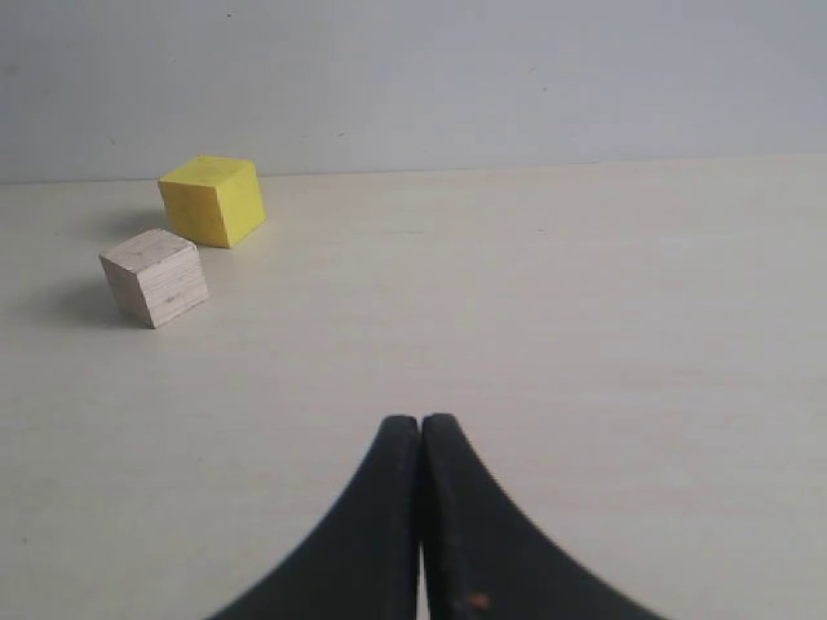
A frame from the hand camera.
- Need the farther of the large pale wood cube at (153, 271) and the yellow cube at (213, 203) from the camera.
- The yellow cube, I'd say.
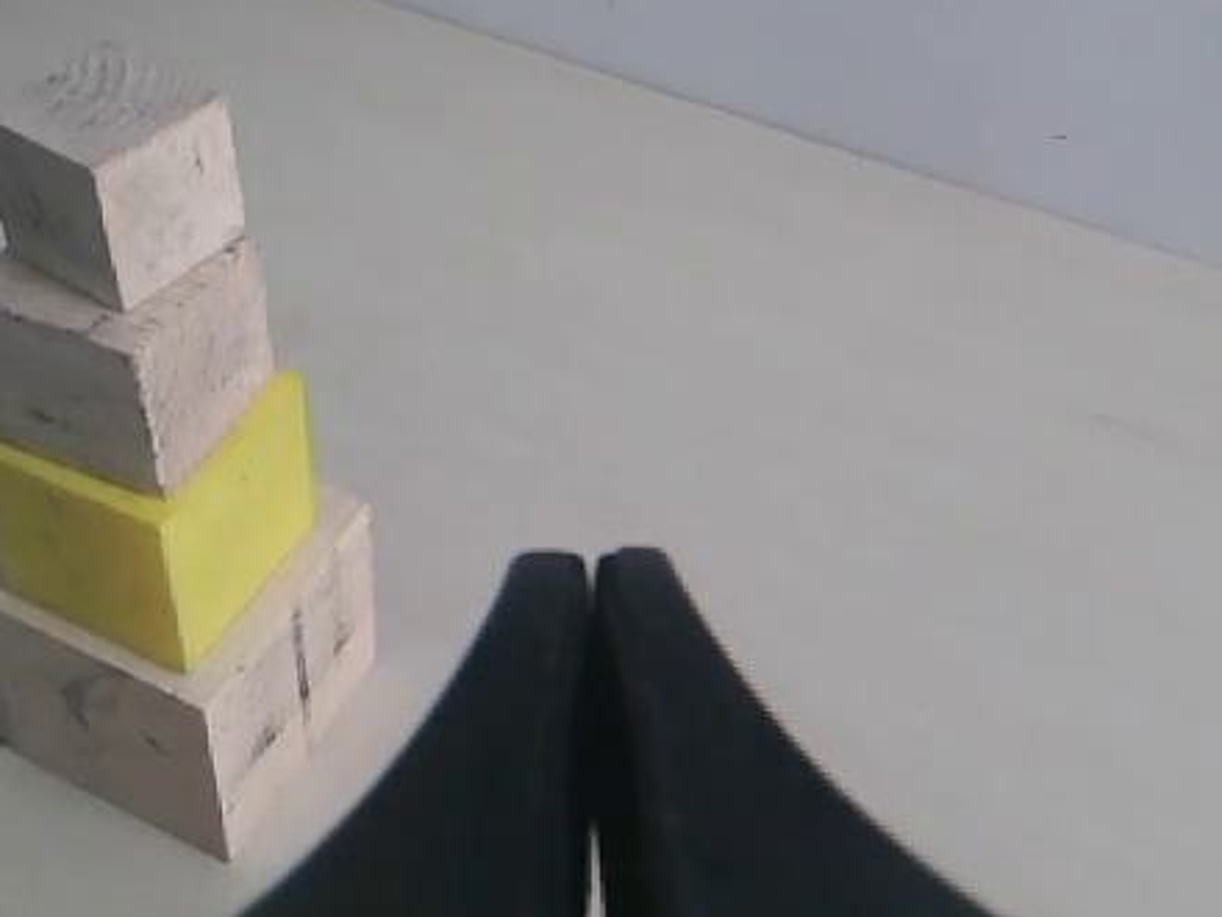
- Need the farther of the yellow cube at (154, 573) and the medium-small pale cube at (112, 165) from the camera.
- The yellow cube, I'd say.
